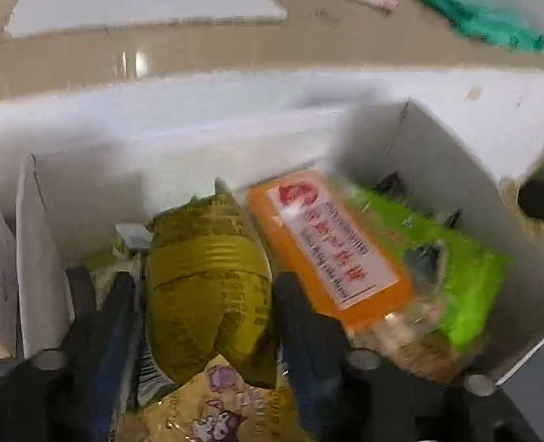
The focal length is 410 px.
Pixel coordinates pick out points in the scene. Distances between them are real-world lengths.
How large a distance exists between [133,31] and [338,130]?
0.192 meters

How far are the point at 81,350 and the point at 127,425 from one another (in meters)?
0.097

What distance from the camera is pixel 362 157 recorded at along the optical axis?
320 mm

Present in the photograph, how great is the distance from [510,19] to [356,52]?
0.365 metres

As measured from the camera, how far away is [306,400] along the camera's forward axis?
78 millimetres

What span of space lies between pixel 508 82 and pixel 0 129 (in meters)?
0.554

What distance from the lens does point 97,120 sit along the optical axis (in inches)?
10.26

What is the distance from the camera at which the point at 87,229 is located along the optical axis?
0.835 ft

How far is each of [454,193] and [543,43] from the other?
472 millimetres

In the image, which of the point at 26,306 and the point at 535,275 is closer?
the point at 26,306

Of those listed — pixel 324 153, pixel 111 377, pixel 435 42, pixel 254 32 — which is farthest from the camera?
pixel 435 42

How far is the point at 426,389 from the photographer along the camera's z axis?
79mm

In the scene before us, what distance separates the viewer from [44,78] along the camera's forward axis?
0.243 metres

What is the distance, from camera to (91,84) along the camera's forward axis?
247 mm

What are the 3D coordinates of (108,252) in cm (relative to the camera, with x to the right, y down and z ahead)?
(-11.9, 2.5, 28.0)

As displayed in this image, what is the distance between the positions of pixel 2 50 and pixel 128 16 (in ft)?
0.390

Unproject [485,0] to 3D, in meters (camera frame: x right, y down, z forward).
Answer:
(0.371, -0.343, 0.530)

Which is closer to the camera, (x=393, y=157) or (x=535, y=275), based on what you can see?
(x=535, y=275)

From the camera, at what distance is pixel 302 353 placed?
0.279ft

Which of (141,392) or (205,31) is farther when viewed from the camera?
(205,31)

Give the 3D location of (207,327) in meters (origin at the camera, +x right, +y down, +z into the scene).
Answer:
(-0.014, 0.025, 0.090)

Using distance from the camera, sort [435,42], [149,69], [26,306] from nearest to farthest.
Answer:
[26,306] < [149,69] < [435,42]

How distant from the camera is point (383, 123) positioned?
0.996ft
